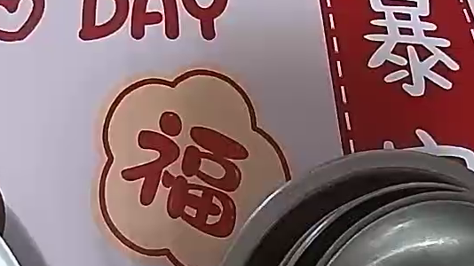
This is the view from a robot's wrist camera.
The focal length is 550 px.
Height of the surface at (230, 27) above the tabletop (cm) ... 0
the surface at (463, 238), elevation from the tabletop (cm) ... 7
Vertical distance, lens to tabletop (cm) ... 22
